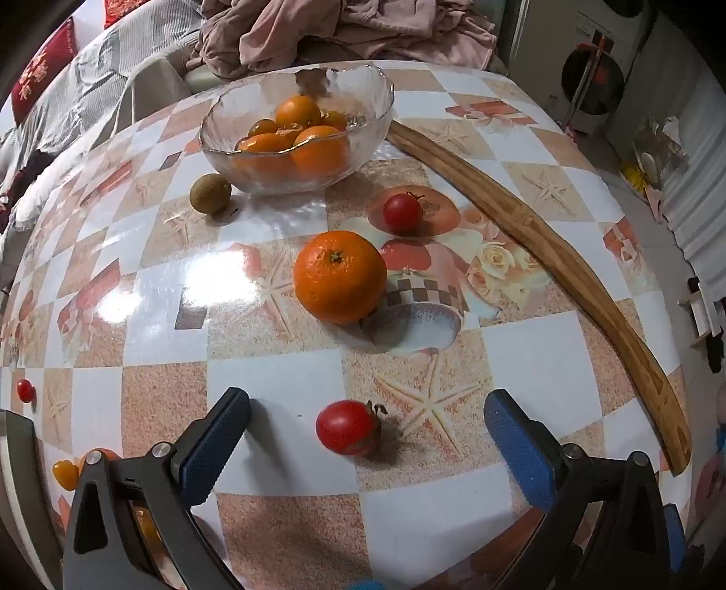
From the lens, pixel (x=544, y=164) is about 17.5 cm away.
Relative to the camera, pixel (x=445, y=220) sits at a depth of 14.9 cm.
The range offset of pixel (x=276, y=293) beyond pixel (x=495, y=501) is 3.9 cm.
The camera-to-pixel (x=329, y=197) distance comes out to 15.6 cm.
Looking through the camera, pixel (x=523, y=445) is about 7.1 cm away.
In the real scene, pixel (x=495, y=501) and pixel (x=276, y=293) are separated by 14.1 cm, point to point.
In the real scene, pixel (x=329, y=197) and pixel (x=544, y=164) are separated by 18.0 cm, point to point.
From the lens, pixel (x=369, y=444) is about 9.1 cm away.
